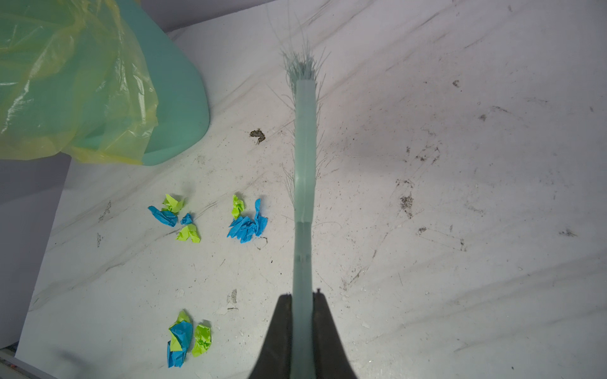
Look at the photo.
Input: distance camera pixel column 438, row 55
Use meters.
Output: 0.307 meters
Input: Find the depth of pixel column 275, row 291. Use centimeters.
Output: 30.7 centimeters
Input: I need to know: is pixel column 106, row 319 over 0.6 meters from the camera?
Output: nope
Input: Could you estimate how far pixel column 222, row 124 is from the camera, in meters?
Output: 0.404 meters
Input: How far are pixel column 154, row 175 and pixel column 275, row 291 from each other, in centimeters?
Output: 33.0 centimeters
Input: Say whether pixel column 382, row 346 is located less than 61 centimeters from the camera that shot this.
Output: yep
